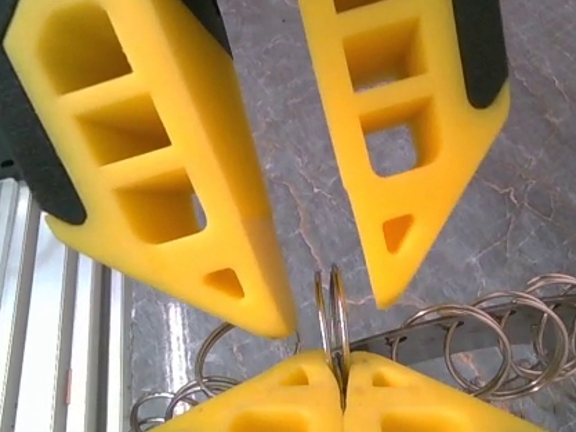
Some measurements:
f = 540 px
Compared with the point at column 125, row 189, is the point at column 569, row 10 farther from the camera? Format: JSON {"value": true}
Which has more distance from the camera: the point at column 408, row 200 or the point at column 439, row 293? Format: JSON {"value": "point at column 439, row 293"}
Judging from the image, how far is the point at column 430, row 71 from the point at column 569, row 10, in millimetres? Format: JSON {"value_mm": 399}
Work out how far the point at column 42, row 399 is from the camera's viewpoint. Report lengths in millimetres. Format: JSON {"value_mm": 321}
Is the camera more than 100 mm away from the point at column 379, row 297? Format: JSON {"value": false}
